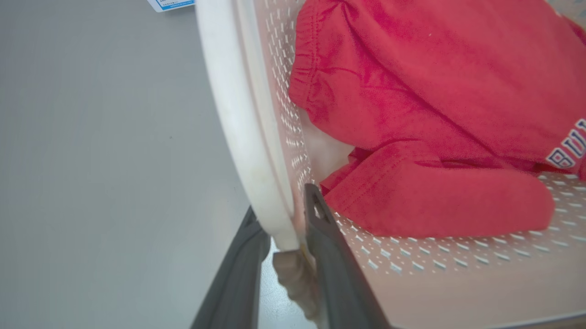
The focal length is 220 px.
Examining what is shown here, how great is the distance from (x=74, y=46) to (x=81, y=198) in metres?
0.314

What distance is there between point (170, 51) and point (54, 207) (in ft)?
1.222

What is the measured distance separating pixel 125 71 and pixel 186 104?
0.146 m

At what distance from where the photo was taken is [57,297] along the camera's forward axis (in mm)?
354

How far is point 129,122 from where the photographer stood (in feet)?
1.382

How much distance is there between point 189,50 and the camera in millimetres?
433

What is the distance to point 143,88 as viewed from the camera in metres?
0.426

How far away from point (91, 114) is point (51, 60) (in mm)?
161

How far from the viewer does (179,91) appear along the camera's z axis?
0.426 meters

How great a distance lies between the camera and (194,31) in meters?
0.436

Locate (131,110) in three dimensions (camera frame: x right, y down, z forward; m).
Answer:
(-0.311, -0.120, 0.423)

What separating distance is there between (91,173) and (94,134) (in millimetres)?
77

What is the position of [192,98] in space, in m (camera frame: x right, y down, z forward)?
(-0.190, -0.142, 0.426)

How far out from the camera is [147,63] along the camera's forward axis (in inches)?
16.98

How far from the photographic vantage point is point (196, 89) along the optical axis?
0.426m

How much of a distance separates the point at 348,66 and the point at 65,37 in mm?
623

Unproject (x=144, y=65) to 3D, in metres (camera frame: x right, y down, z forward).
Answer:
(-0.290, -0.213, 0.431)

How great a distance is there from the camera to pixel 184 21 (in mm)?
438
